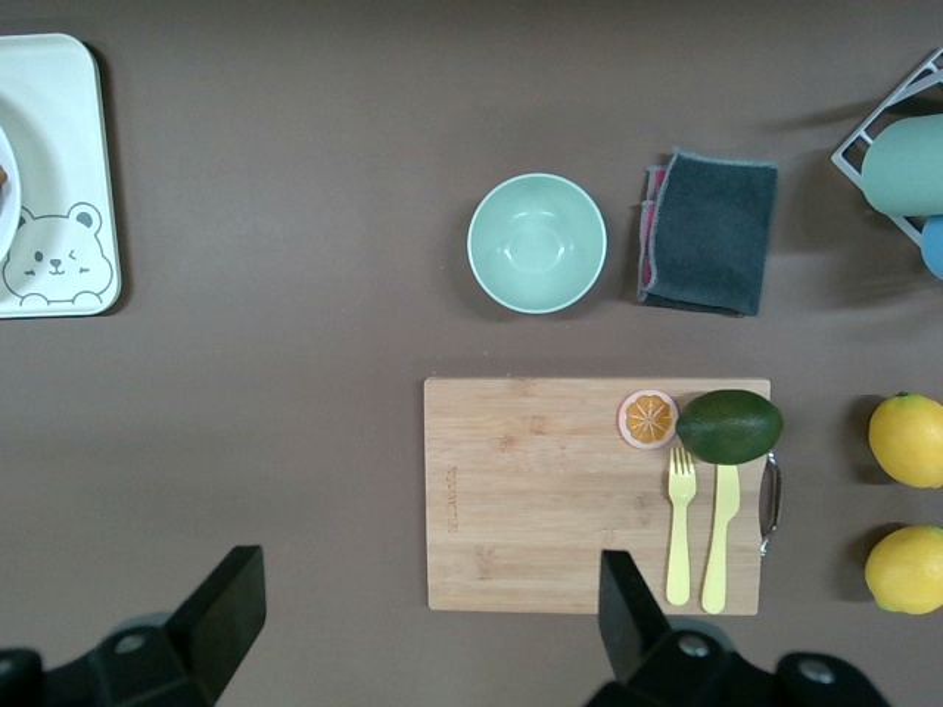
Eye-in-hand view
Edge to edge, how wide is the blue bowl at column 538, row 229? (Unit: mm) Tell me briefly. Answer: roughly 123mm
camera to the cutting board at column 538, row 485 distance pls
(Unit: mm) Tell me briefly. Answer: Somewhere near 563mm.
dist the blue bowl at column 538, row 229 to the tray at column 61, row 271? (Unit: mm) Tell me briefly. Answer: About 487mm, straight-line.
